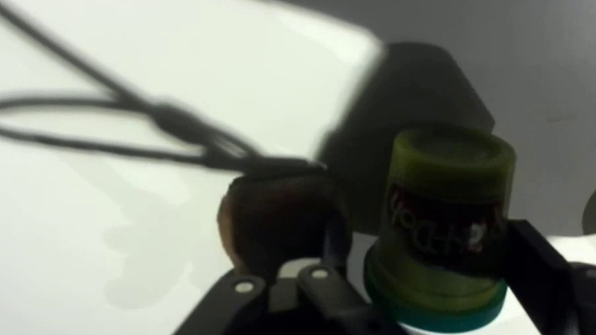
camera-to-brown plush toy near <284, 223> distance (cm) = 17.8
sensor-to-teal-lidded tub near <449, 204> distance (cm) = 14.4
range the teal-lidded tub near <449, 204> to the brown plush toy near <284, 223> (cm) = 6.2
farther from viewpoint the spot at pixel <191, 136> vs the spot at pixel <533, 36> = spot at pixel <191, 136>
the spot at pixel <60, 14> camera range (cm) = 16.8
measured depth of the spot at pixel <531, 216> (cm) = 18.7
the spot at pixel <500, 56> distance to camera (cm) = 15.3
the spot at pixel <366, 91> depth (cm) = 16.7
